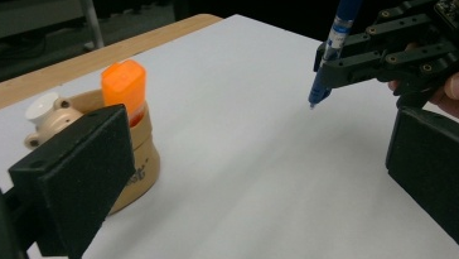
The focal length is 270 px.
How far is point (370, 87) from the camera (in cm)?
41.6
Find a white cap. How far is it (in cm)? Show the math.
Location: (39, 110)
Opposite edges: (31, 120), (53, 93)
Size in pixels = √((53 - 31)² + (120 - 93)²) = 35 px
Physical size ≈ 2.3 cm
Distance from the camera = focal length × physical size / size in pixels = 270 × 2.3 / 35 = 17.7 cm
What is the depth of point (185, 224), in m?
0.23
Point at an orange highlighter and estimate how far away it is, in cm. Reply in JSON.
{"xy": [124, 75], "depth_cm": 15.8}
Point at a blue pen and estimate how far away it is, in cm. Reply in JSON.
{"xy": [347, 18], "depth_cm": 16.6}
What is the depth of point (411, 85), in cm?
19.3
